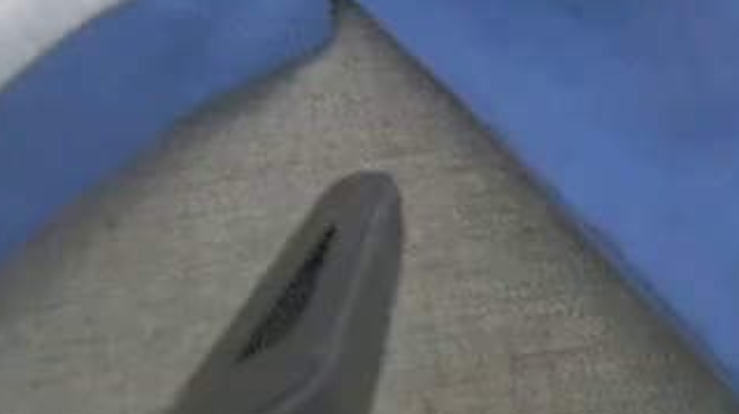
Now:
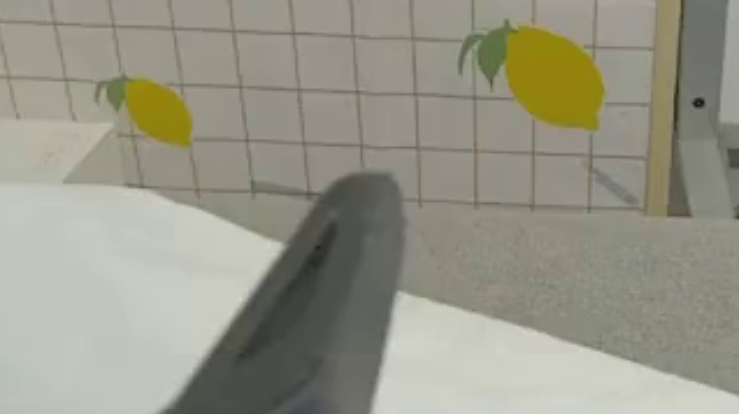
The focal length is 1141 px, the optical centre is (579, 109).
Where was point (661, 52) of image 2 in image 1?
out of view
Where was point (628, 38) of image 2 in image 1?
out of view
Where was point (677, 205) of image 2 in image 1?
out of view
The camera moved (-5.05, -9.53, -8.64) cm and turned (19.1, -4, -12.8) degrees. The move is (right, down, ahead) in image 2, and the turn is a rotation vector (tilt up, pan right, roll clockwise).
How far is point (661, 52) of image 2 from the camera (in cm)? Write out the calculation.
Same point in image 1: out of view, so can't triangulate
Depth ≈ 92.1 cm
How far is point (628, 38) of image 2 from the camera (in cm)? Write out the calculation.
Same point in image 1: out of view, so can't triangulate
Depth ≈ 91.7 cm
